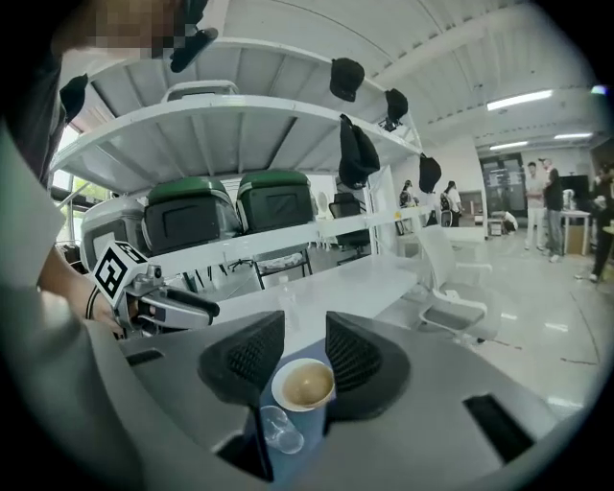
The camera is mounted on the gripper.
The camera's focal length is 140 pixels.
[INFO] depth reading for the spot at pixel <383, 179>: 1.276 m
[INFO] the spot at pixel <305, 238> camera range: 0.404 m
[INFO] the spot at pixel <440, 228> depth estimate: 0.855 m
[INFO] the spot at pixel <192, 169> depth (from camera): 0.588 m
